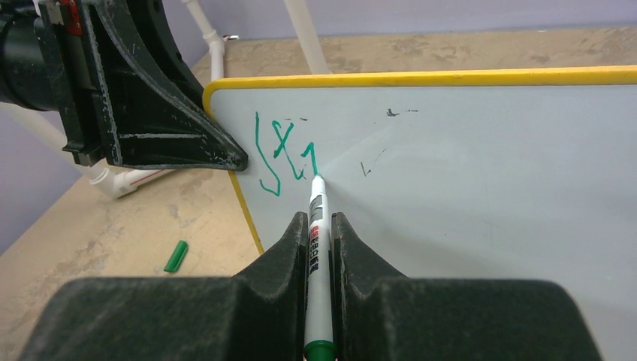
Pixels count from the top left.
Point (108, 99) has a depth from the camera of eighteen centimetres.
The distance between the lens and point (171, 53) is twenty-one centimetres.
For point (67, 226) versus point (481, 152), closer to the camera is point (481, 152).
Measured point to point, point (332, 175) and point (108, 99) are fourteen centimetres apart.
Relative to the camera, point (339, 48) sits at a depth of sixty-one centimetres.
The estimated distance from point (171, 53) to point (481, 152) is twenty centimetres.
